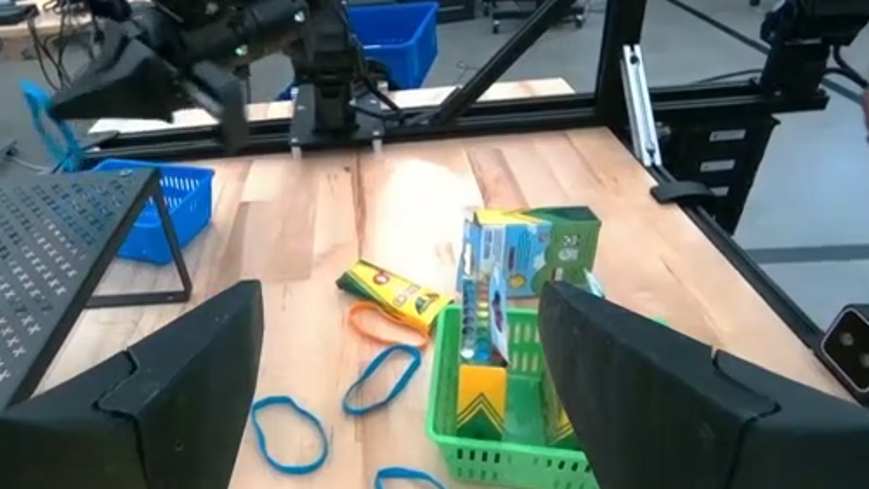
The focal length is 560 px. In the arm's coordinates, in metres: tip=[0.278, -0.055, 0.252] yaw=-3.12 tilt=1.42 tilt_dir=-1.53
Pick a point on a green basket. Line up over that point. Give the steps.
Green basket: pixel (514, 462)
Going straight down, the gripper lands: below the picture
Offset right in the picture ≈ 0.060 m
Offset up in the picture ≈ 0.128 m
Picture right, in the arm's axes = (cos(yaw), sin(yaw)) = (cos(-3.12), sin(-3.12)) = (-1.000, -0.022)
Picture up, in the arm's axes = (-sin(yaw), cos(yaw)) = (0.022, -1.000)
Move = offset right × picture right + offset up × picture up = 0.060 × (-1.000, -0.022) + 0.128 × (0.022, -1.000) = (-0.057, -0.129) m
Goal = tip + move = (0.278, -0.055) + (-0.057, -0.129) = (0.221, -0.184) m
Length of the move = √((-0.057)² + (-0.129)²) = 0.141 m
Lined up before the move (within 0.02 m)? 0.141 ≥ 0.02, so no
